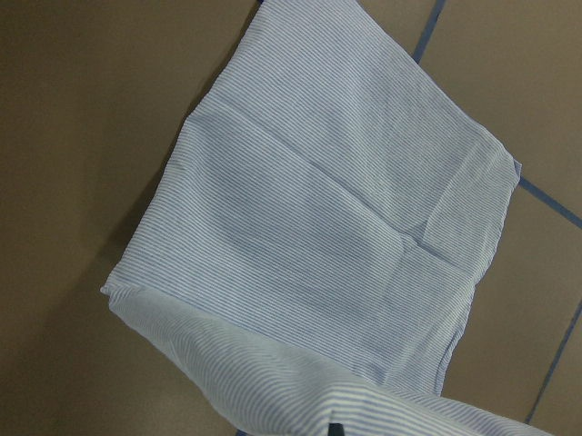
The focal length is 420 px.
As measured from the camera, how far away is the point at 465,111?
43.2 centimetres

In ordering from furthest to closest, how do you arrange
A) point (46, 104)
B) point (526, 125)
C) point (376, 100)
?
point (526, 125) → point (376, 100) → point (46, 104)

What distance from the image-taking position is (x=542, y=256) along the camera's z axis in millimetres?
520

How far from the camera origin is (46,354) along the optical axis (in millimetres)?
323

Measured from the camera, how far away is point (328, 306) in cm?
39.1

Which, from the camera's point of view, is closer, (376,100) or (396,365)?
(376,100)

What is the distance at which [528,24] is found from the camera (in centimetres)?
44.7

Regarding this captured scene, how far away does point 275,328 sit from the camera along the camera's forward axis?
1.214ft

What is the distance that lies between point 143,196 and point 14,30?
0.451 feet

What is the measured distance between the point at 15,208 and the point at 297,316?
23.6 centimetres

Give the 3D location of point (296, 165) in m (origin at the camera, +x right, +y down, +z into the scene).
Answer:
(0.004, -0.048, 0.369)

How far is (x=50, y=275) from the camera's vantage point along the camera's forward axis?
31.4 centimetres

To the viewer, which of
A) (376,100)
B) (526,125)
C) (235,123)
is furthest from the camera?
(526,125)

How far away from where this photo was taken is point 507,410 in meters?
0.548

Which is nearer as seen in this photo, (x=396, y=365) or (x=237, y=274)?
(x=237, y=274)

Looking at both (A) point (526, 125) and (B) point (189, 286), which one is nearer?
(B) point (189, 286)

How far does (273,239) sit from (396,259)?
5.18 inches

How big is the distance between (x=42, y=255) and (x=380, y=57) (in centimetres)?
32.4

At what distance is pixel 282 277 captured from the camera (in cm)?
36.8

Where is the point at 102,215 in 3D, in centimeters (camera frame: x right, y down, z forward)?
(-14.3, -0.4, 32.0)

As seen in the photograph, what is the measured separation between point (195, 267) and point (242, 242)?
0.144ft

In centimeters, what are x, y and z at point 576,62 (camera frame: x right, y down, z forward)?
(32.8, -18.3, 48.4)

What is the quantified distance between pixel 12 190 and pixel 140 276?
0.106 metres
